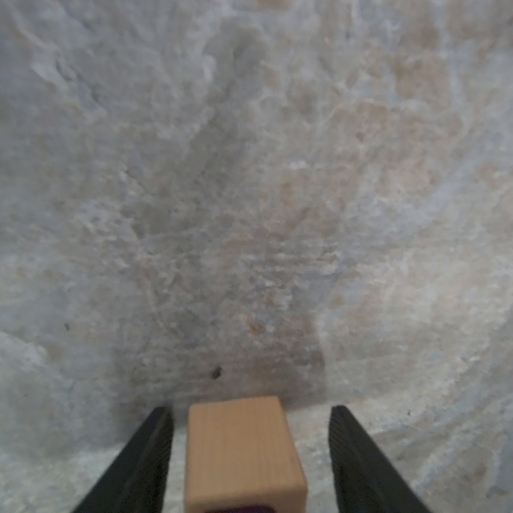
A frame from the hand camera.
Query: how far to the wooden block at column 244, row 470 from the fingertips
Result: 0.7in.
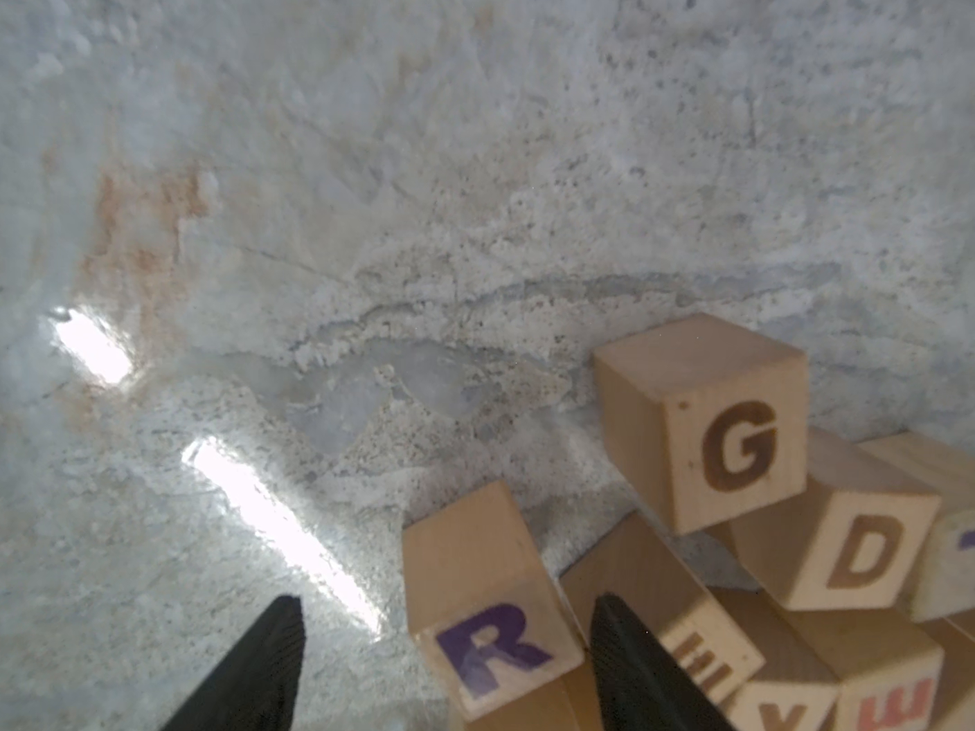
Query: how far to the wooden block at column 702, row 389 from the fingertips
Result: 2.5in.
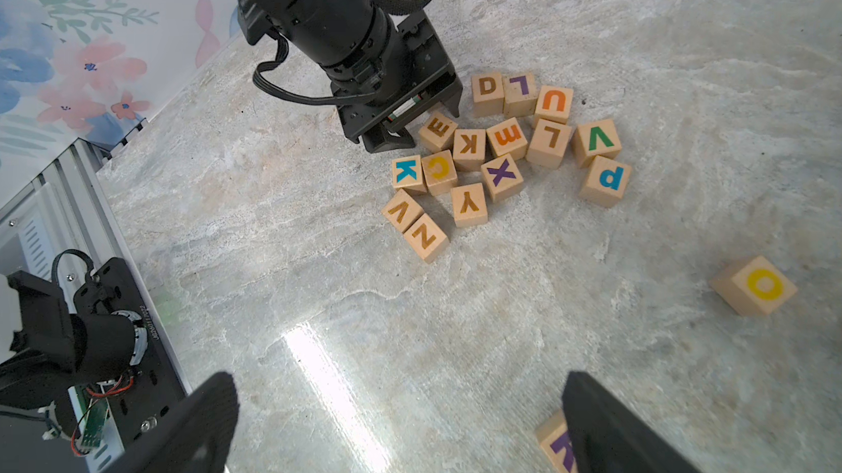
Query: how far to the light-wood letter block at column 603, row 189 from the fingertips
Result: 10.4in.
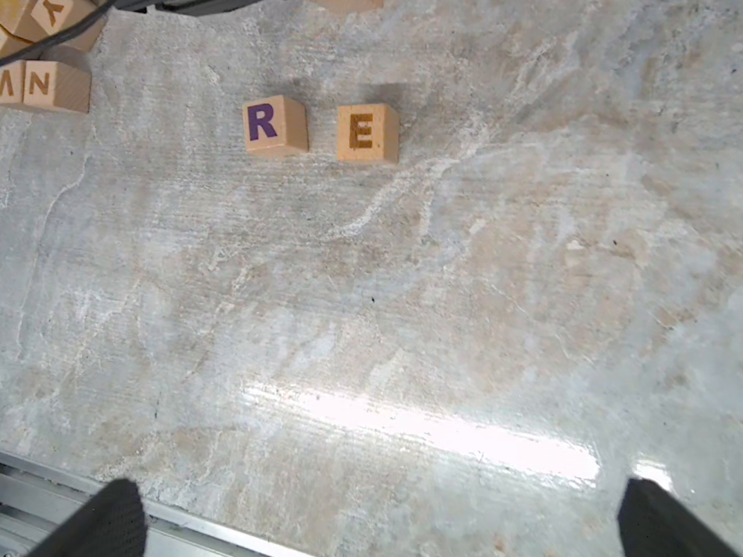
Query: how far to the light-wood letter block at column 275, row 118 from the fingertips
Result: 9.6in.
